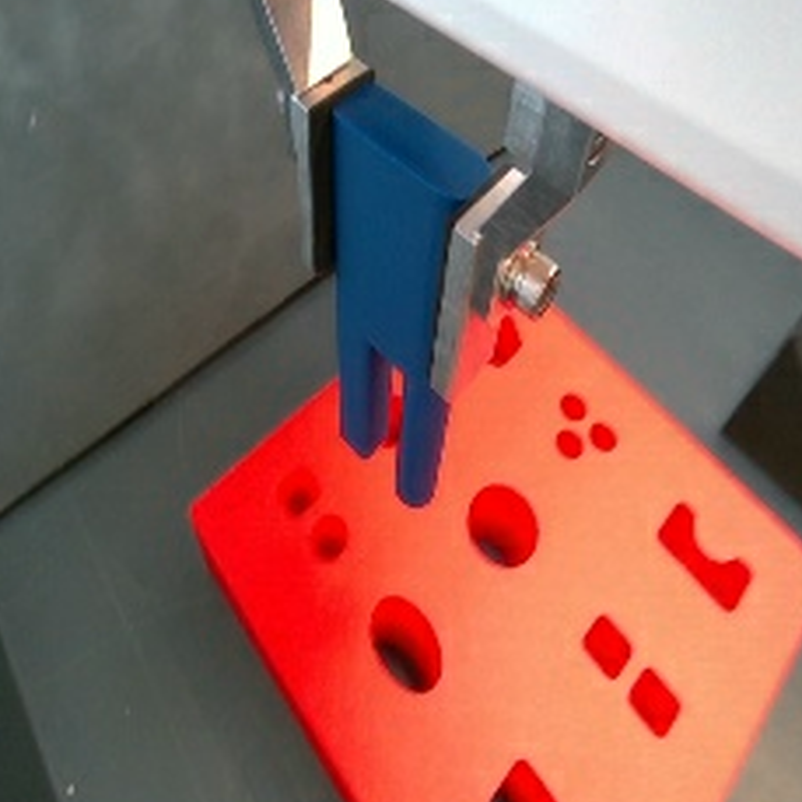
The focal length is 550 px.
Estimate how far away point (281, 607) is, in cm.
25.6
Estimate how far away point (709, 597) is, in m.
0.265
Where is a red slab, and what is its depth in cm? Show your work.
Position in the image: (590, 628)
Opposite edges: (313, 736), (736, 487)
Size in pixels = √((736 - 313)² + (736 - 487)²) = 491 px
Real size ≈ 24.0 cm
Distance = focal length × real size / size in pixels = 550 × 24.0 / 491 = 26.9 cm
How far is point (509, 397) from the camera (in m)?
0.313
